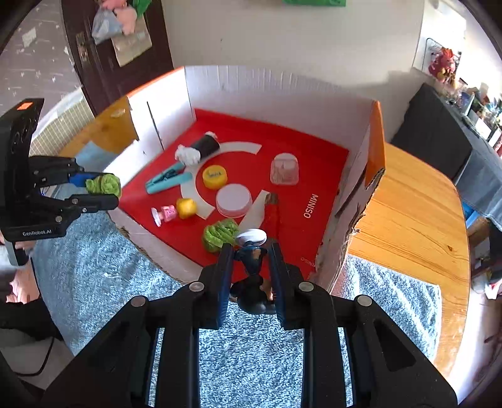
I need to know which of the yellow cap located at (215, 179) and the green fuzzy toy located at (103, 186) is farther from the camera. The yellow cap
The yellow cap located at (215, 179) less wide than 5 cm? Yes
